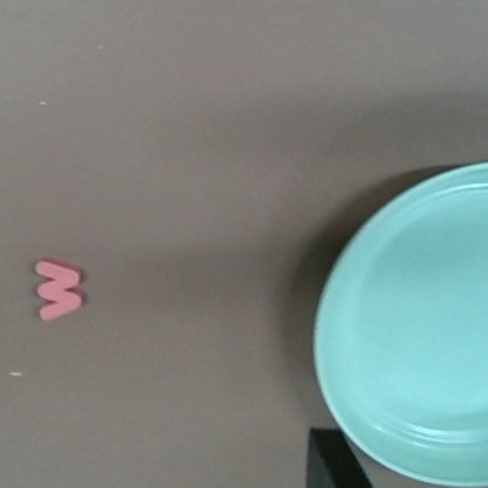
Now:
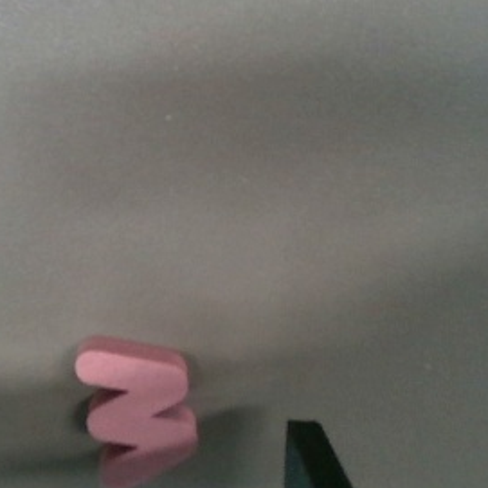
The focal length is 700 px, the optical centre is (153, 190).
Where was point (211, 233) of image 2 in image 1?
[95, 221]
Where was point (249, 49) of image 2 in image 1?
[115, 153]
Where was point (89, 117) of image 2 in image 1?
[52, 171]
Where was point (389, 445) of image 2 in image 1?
[159, 314]
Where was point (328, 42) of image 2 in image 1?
[145, 154]
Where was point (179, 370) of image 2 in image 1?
[76, 273]
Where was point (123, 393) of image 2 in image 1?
[53, 280]
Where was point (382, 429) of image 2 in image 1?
[157, 307]
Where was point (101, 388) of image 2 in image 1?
[45, 278]
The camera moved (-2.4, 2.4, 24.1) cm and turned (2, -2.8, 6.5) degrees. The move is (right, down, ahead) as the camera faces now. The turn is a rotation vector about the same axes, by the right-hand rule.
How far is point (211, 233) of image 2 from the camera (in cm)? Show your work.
Same point in image 1: (95, 221)
Lens distortion: small
Corrected for the turn = (95, 221) rotated by (-2, 2.8, -6.5) degrees = (134, 250)
Disparity in x = 134 - 211 = -77 px
Pixels from centre = 134 - 153 = -19 px
Depth = (focal length * move right - pixels from centre * move ahead) / disparity = (700 * (-2.4) - (-19) * 24.1) / (-77) = (-1680 - (-457.9)) / (-77) = -1222.1 / (-77) = 15.9 cm
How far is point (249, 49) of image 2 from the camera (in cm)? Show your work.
Same point in image 1: (115, 153)
Lens distortion: small
Corrected for the turn = (115, 153) rotated by (-2, 2.8, -6.5) degrees = (147, 180)
Disparity in y = 180 - 49 = 131 px
Pixels from centre = 180 - 190 = -10 px
Depth = (focal length * move down - pixels from centre * move ahead) / disparity = (700 * 2.4 - (-10) * 24.1) / 131 = (1680 - (-241)) / 131 = 1921 / 131 = 14.7 cm
